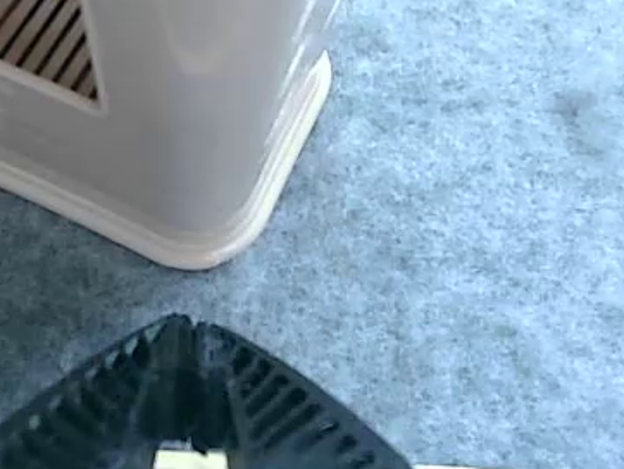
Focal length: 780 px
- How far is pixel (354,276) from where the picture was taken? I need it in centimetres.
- 17.7 cm or so.
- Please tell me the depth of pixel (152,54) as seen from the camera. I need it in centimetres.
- Estimated at 9.8 cm.
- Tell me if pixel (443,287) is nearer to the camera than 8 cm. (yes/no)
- no
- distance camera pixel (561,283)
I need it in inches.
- Pixel (561,283) sits about 7.3 in away.
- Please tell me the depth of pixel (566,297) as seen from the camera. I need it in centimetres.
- 18.4 cm from the camera.
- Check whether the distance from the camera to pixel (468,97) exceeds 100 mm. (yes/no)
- yes
